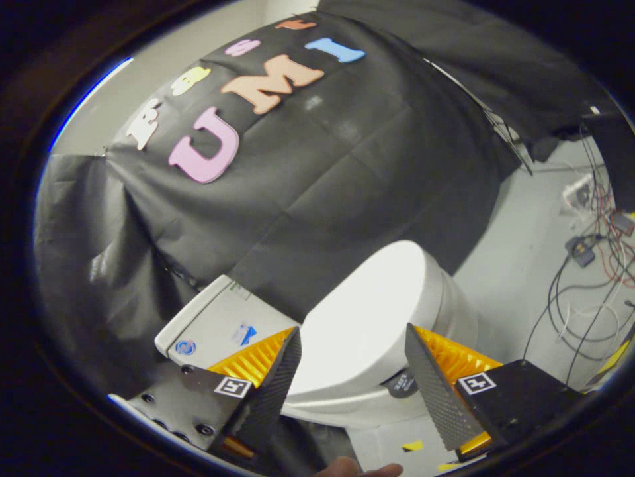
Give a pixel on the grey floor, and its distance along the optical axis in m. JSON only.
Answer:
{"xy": [516, 265], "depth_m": 0.471}

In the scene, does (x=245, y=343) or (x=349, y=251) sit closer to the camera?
(x=245, y=343)

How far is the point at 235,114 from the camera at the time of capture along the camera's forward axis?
2.176 feet

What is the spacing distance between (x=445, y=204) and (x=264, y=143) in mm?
712

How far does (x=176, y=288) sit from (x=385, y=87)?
1.192 m

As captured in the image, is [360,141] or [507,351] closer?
[507,351]

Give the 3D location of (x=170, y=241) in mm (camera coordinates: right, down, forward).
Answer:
(-652, 6, 790)

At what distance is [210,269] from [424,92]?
119.7 centimetres

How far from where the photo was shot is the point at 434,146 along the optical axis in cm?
65.5

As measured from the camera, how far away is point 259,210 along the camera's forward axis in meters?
0.751

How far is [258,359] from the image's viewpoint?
96 mm

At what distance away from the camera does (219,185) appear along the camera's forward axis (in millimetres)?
743

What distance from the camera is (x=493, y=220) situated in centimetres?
73.2

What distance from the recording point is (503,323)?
0.380 metres

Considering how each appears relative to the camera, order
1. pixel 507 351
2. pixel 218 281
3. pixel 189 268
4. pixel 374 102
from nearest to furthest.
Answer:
pixel 507 351, pixel 218 281, pixel 374 102, pixel 189 268

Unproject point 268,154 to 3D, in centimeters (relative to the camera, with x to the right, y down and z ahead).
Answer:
(-18.3, -33.7, 70.6)

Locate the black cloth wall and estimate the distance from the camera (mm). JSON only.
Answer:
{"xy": [298, 179], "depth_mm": 715}

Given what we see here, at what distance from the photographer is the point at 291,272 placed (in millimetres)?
793

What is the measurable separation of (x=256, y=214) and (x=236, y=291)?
1.060ft
